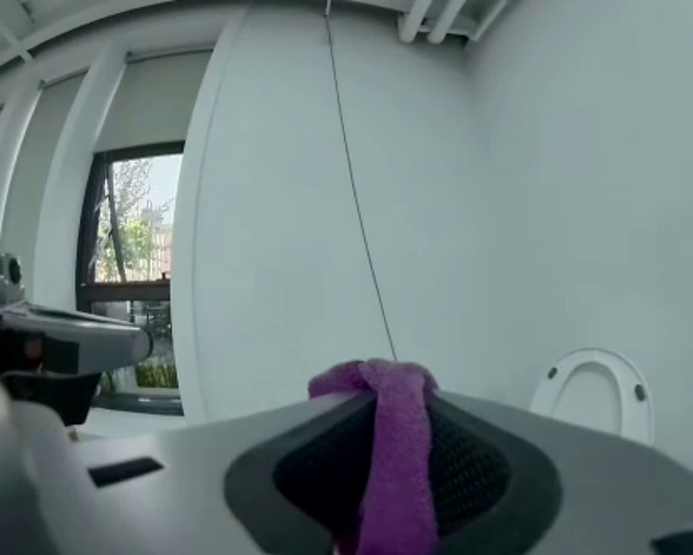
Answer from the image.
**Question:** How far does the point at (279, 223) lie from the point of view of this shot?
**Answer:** 102.0 centimetres

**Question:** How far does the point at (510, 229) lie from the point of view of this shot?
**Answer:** 108.2 centimetres

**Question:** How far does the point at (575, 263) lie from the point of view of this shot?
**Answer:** 73.5 centimetres

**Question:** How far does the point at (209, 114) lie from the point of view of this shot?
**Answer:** 100.7 centimetres

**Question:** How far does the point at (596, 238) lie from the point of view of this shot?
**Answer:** 63.2 centimetres

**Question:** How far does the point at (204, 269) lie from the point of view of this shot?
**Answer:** 96.4 centimetres

